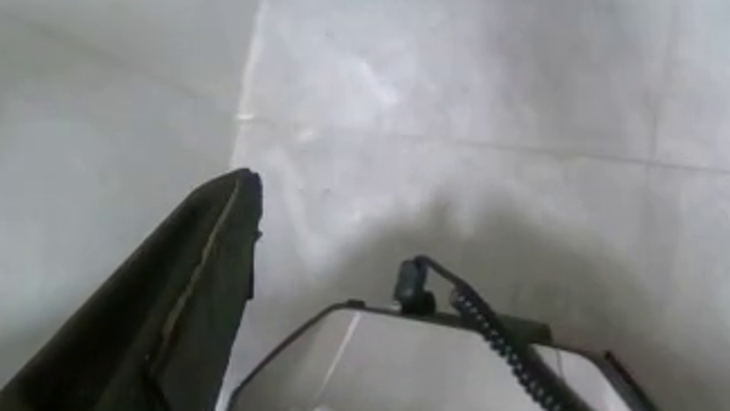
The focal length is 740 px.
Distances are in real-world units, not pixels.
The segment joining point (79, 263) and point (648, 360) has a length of 629 millimeters.
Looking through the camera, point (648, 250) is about 750 millimeters away.
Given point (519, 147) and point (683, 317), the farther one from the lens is point (519, 147).
